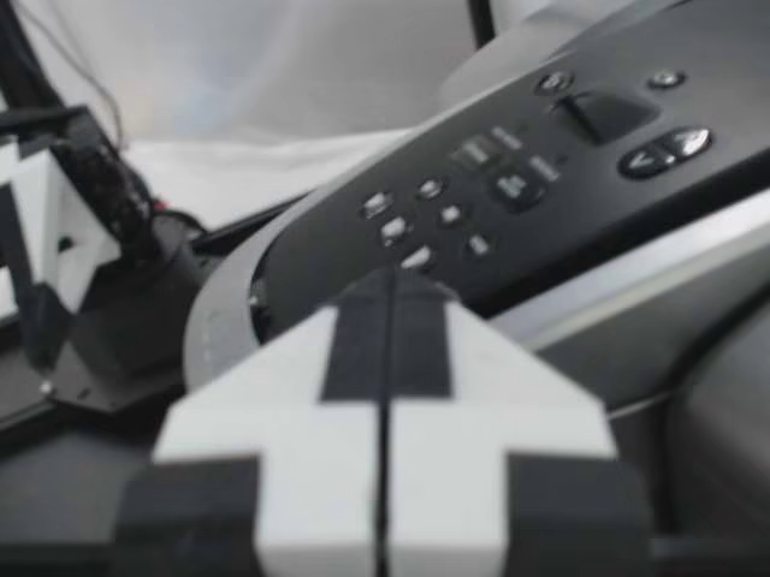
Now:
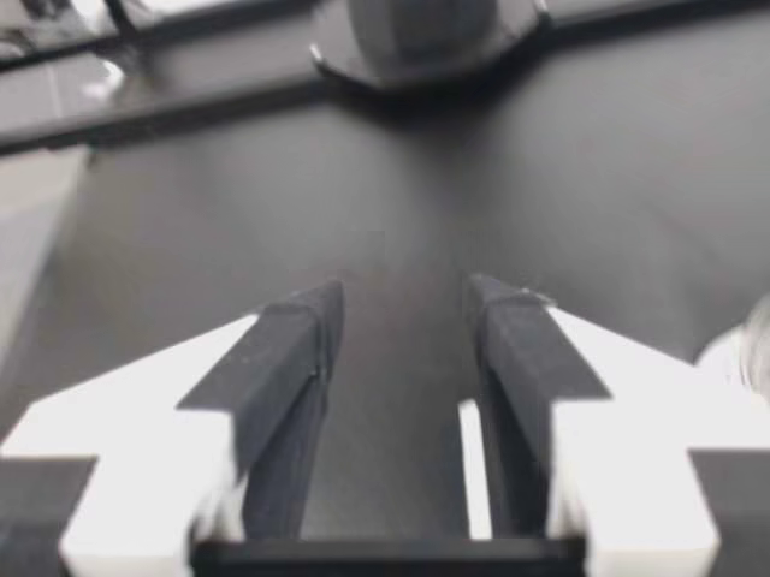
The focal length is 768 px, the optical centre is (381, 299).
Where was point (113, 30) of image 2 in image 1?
out of view
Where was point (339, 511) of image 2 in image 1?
out of view
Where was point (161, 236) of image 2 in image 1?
out of view
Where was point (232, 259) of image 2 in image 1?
out of view
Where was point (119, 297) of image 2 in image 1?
out of view
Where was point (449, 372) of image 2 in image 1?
out of view
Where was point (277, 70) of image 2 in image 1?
[12, 408]
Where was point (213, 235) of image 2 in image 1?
out of view
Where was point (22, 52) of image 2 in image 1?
out of view
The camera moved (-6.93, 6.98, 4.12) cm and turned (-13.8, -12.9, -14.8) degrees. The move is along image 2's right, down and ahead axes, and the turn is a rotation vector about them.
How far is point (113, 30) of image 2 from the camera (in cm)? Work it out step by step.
Same point in image 1: out of view, so can't triangulate
Depth by eye: about 83.2 cm
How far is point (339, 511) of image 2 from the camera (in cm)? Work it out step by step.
Same point in image 1: out of view, so can't triangulate
Depth by eye: about 38.7 cm
